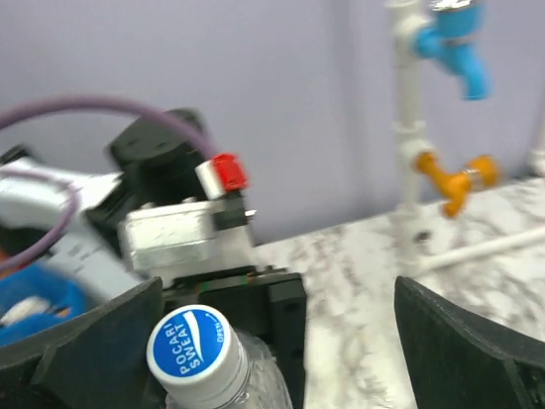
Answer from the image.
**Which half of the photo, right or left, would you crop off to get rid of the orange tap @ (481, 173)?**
Right.

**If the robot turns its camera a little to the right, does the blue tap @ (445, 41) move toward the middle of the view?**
Yes.

